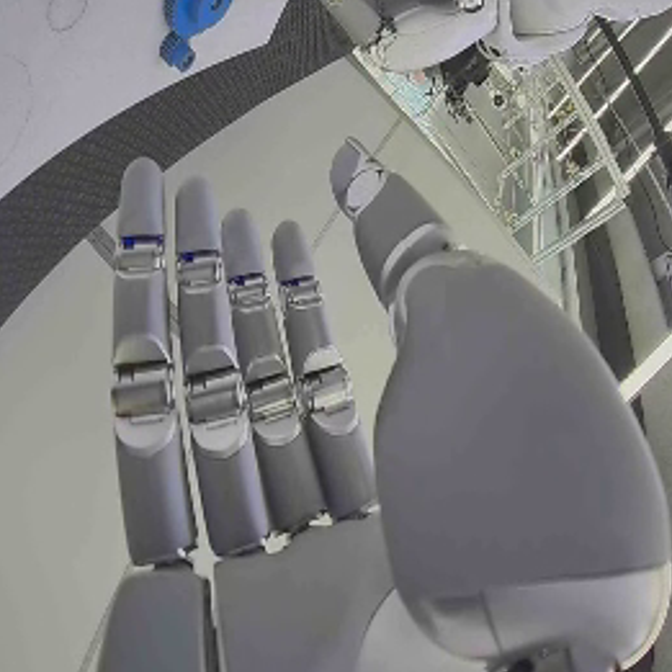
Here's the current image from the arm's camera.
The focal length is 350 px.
> From this vantage point, how far off is the surface at 117,3?
1. 54 cm 2. 29 cm 3. 15 cm
3. 15 cm
> how far the surface at 117,3 from the surface at 598,274
1. 270 cm 2. 119 cm 3. 179 cm
1. 270 cm
> Which has the lower depth value, the surface at 598,274 or the surface at 145,37?
1. the surface at 598,274 2. the surface at 145,37
2. the surface at 145,37
> Looking from the camera, how much further away is the surface at 436,163 than the surface at 292,21?
1. 22 cm 2. 39 cm 3. 69 cm 4. 12 cm
3. 69 cm
> What is the distance between the camera and the surface at 652,299?
1. 155 cm 2. 84 cm
1. 155 cm
> So how far away from us is the surface at 583,274 in this picture?
1. 121 cm 2. 205 cm
2. 205 cm
